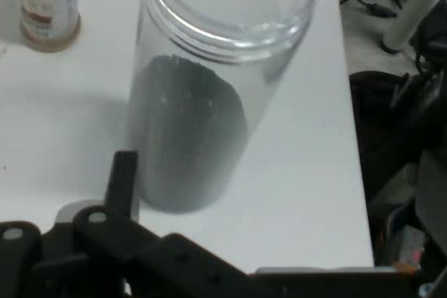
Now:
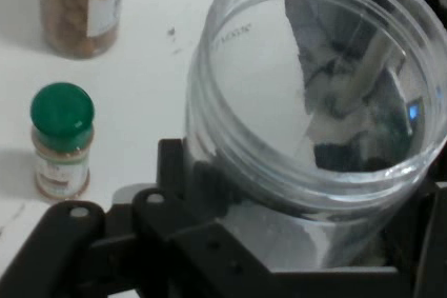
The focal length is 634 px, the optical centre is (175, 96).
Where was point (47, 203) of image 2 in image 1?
[31, 49]
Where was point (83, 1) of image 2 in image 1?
out of view
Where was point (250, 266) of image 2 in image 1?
on the gripper
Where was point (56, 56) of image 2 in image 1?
out of view
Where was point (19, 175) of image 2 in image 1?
[4, 18]
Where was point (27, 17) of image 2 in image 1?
out of view
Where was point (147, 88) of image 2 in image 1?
out of view
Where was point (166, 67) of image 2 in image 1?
out of view
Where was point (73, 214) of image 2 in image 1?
on the gripper
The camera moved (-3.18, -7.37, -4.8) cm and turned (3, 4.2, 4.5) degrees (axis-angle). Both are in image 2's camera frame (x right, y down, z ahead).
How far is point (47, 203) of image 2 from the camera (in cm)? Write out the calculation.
Same point in image 1: (31, 49)
Lens distortion: small
Without the rotation = (31, 49) rotated by (-3, -4.2, -4.5) degrees = (-20, 95)
Shift in y = 95 - 203 = -108 px
Pixels from centre = 95 - 96 = -1 px
Depth = (focal length * move down - pixels from centre * move ahead) / shift = (634 * (-7.37) - (-1) * (-4.8)) / (-108) = (-4672.58 - 4.8) / (-108) = -4677.38 / (-108) = 43.3 cm
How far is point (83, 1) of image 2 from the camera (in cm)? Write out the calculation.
Same point in image 1: out of view, so can't triangulate
Depth ≈ 44.6 cm
